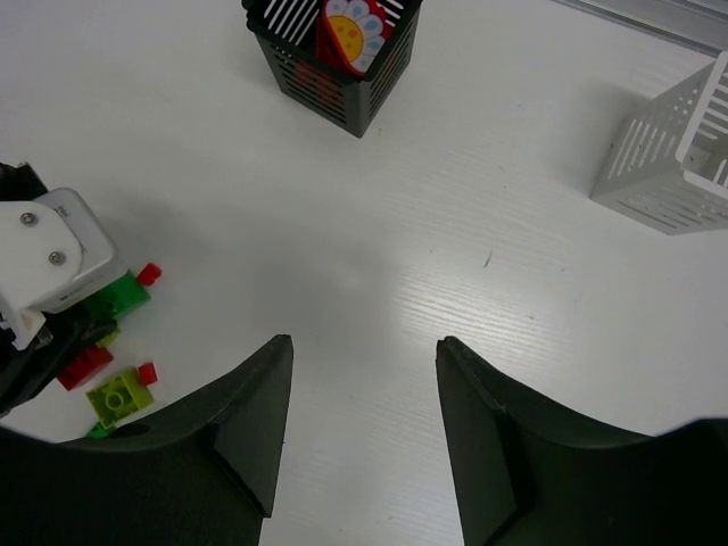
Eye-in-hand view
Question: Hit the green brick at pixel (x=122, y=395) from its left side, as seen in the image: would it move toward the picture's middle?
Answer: yes

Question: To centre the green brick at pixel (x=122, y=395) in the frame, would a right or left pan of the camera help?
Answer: left

